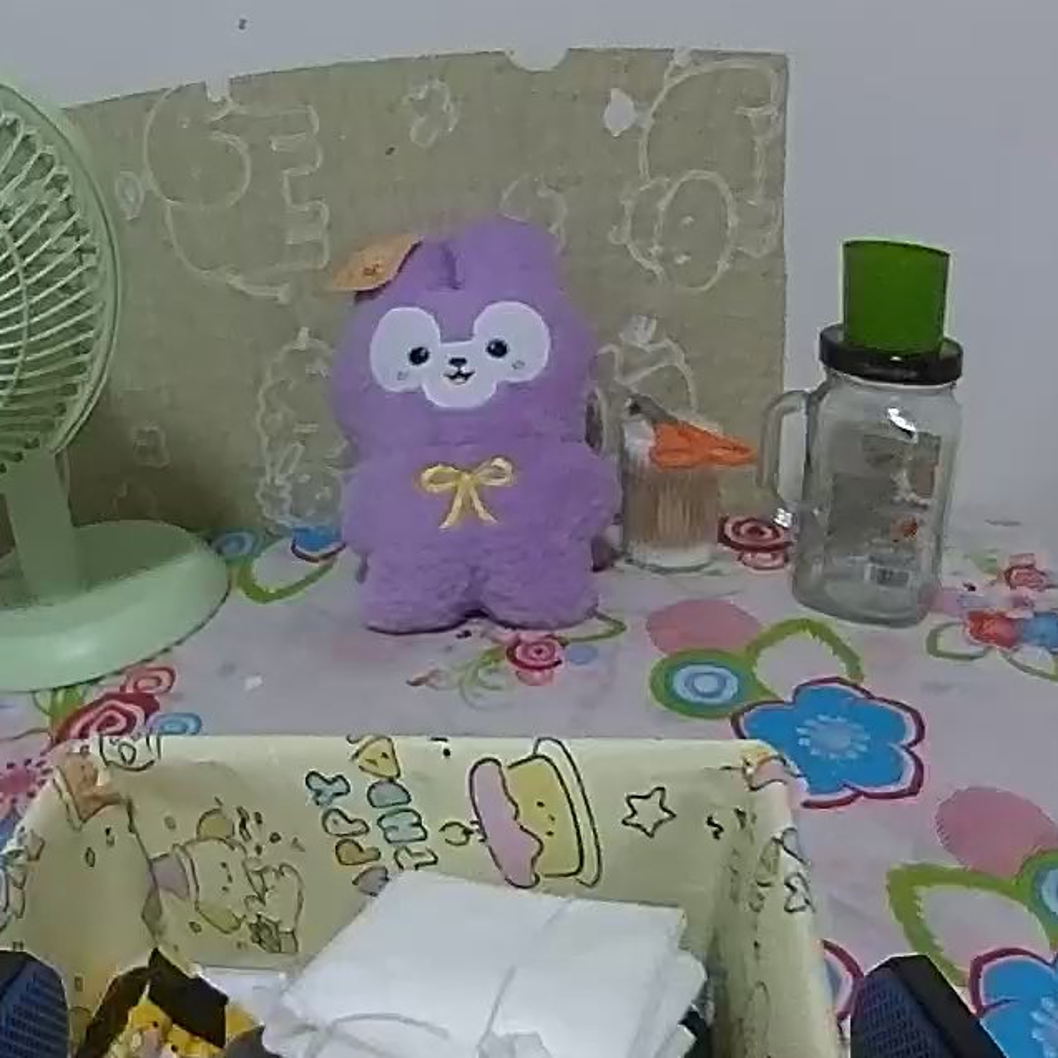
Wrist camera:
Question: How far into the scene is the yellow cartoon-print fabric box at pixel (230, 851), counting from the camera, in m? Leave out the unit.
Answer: 0.288

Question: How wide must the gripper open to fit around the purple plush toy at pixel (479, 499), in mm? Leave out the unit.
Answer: 120

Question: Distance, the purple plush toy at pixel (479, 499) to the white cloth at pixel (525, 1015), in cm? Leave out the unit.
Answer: 31.8

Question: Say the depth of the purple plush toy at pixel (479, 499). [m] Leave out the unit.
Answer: 0.483

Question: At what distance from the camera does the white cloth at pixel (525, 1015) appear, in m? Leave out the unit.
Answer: 0.207

